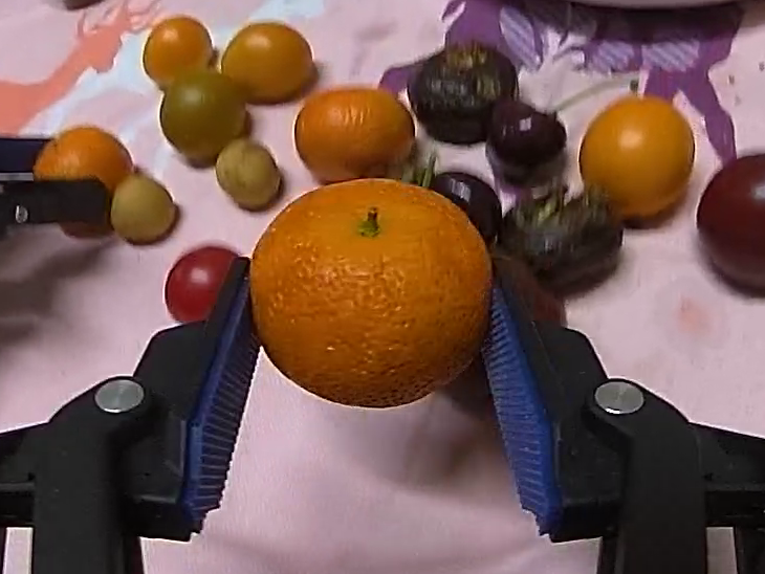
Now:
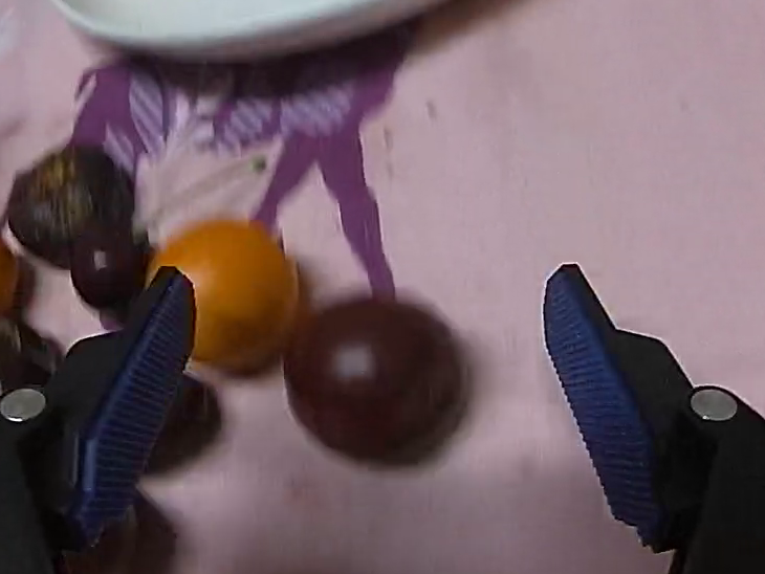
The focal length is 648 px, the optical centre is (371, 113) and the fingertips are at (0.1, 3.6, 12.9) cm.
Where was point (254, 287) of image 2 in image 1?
[673, 149]
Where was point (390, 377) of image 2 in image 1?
out of view
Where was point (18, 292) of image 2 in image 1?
[412, 153]
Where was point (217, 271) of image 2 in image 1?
[643, 135]
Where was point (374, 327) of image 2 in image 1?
out of view
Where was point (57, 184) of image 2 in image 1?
[467, 68]
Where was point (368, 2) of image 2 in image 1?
out of view
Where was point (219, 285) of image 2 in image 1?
[646, 146]
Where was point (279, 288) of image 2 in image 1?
[688, 153]
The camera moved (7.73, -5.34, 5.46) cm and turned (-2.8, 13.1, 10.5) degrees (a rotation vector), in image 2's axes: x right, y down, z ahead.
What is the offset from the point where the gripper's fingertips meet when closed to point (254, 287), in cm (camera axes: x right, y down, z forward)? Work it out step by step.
Same point in image 1: (673, 149)
Lens distortion: too large to triangulate
Depth ≈ 14.3 cm
Right of the camera ≈ -2.7 cm
Down from the camera ≈ 4.0 cm
From the fingertips = (right, down, depth) - fingertips = (-2.7, 4.0, 14.3) - (0.1, 3.6, 12.9) = (-2.8, 0.4, 1.4) cm
Would the fingertips close on that exact spot? maybe
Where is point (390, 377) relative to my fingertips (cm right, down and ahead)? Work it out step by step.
Same point in image 1: out of view, so can't triangulate
Depth ≈ 11.6 cm
Right of the camera ≈ 0.4 cm
Down from the camera ≈ 5.0 cm
From the fingertips = (right, down, depth) - fingertips = (0.4, 5.0, 11.6) - (0.1, 3.6, 12.9) = (0.3, 1.4, -1.3) cm
Would the fingertips close on that exact spot? maybe
